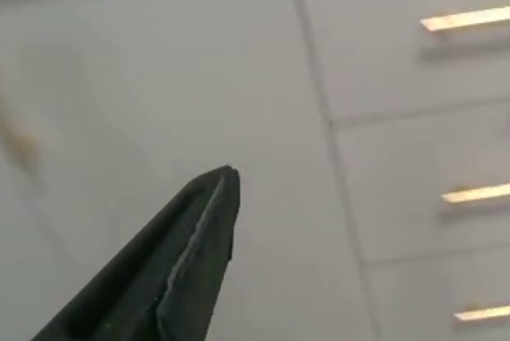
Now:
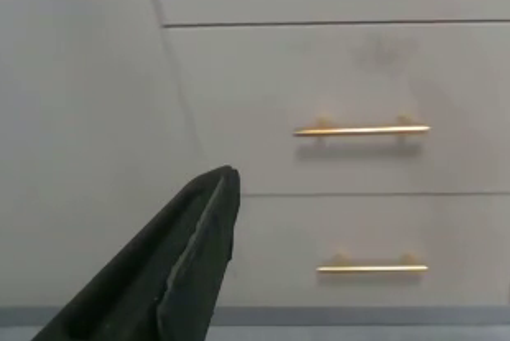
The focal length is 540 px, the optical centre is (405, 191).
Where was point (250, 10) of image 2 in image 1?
[407, 105]
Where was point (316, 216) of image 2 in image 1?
[453, 271]
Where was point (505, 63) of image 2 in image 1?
out of view
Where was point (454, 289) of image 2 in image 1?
out of view
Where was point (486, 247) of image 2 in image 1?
out of view
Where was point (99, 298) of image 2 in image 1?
on the gripper
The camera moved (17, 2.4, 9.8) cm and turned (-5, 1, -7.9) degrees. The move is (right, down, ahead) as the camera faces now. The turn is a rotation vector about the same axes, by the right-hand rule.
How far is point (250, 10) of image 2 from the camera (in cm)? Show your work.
Match in image 1: (407, 105)
Lens distortion: small
Without the rotation = (407, 105) rotated by (5, -1, 7.9) degrees = (413, 56)
Disparity in x = 413 - 250 = 163 px
Pixels from centre = 413 - 405 = 8 px
Depth = (focal length * move right - pixels from centre * move ahead) / disparity = (540 * 17 - 8 * 9.8) / 163 = (9180 - 78.4) / 163 = 9101.6 / 163 = 55.8 cm
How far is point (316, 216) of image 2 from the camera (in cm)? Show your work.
Match in image 1: (453, 271)
Lens distortion: small
Without the rotation = (453, 271) rotated by (5, -1, 7.9) degrees = (435, 229)
Disparity in x = 435 - 316 = 119 px
Pixels from centre = 435 - 405 = 30 px
Depth = (focal length * move right - pixels from centre * move ahead) / disparity = (540 * 17 - 30 * 9.8) / 119 = (9180 - 294) / 119 = 8886 / 119 = 74.7 cm
